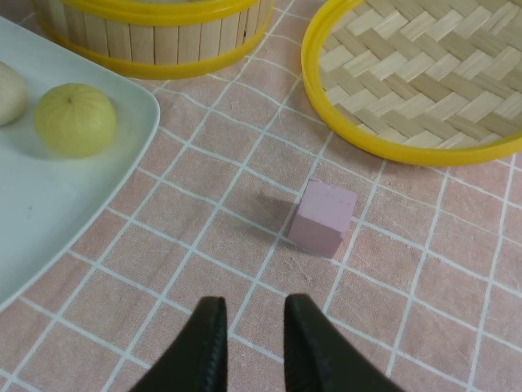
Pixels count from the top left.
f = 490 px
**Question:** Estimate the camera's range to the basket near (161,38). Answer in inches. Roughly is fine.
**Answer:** Maybe 16 in.

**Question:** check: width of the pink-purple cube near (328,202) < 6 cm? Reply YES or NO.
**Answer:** YES.

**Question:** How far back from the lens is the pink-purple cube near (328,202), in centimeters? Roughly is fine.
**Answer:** Around 33 cm.

